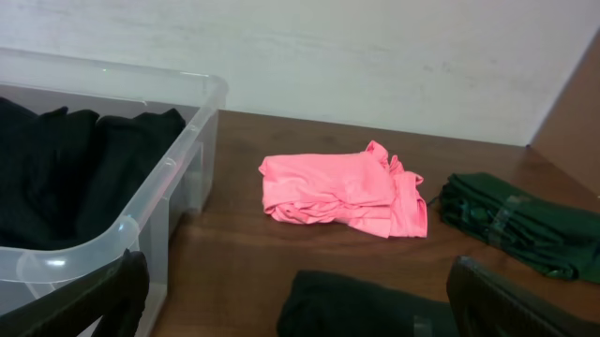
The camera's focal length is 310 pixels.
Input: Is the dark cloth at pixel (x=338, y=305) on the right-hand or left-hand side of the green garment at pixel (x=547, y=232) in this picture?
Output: left
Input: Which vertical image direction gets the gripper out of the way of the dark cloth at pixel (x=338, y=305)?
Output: up
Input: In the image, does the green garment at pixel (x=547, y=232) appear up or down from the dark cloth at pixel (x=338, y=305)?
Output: up
